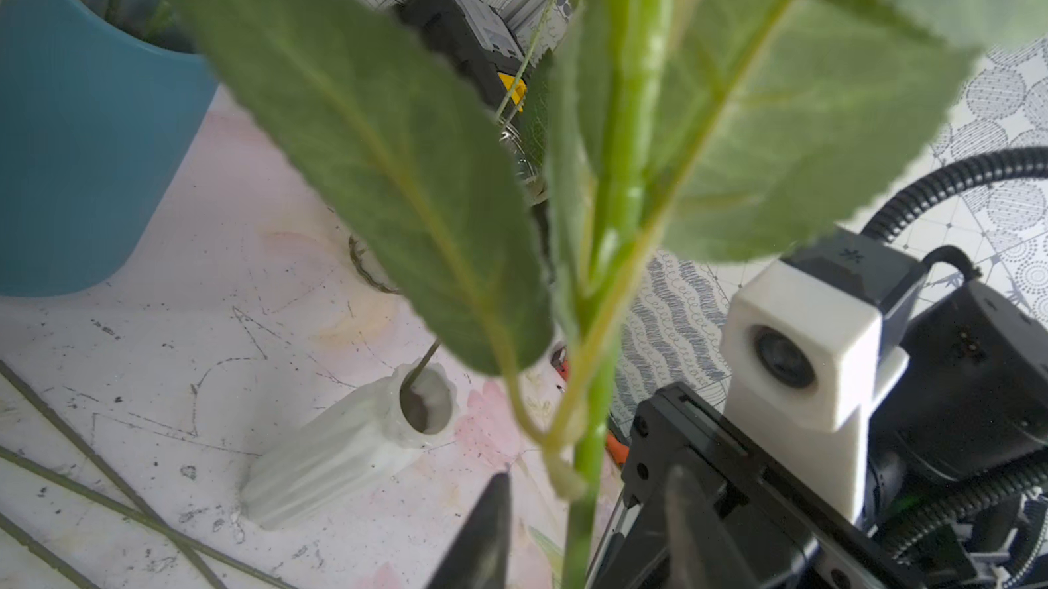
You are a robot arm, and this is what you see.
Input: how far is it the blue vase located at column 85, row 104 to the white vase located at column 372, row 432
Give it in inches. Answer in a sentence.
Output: The direct distance between the blue vase located at column 85, row 104 and the white vase located at column 372, row 432 works out to 8.1 inches.
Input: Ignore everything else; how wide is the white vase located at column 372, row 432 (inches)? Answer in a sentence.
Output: For the white vase located at column 372, row 432, the width is 2.0 inches.
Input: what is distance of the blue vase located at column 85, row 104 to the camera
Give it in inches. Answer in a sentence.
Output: Along the camera's viewing axis, the blue vase located at column 85, row 104 is 8.2 inches out.
